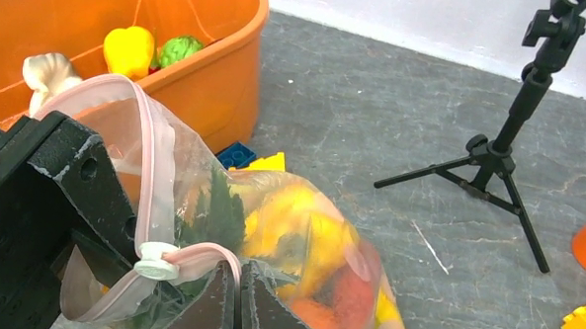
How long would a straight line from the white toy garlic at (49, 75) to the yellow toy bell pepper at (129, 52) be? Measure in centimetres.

10.7 cm

